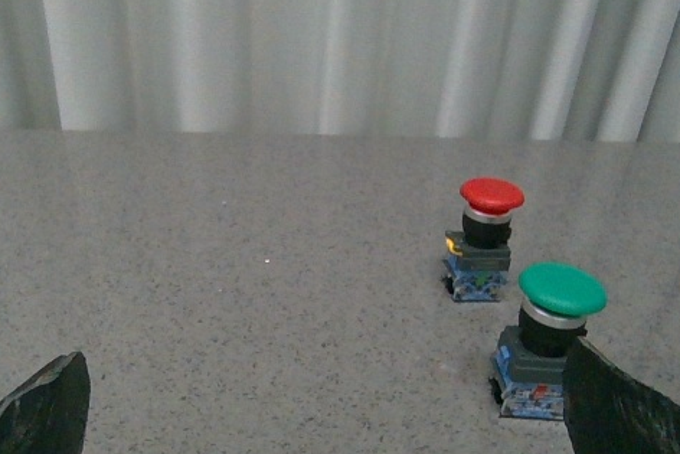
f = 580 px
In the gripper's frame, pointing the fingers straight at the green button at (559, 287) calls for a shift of 127 mm to the right and 78 mm down.
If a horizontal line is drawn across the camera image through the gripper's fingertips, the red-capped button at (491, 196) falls above it.
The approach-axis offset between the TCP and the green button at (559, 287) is 139 mm.
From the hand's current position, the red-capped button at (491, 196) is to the right.
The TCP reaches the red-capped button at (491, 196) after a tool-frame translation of 132 mm to the right, 81 mm down and 242 mm forward.
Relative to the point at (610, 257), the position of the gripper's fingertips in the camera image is lower.
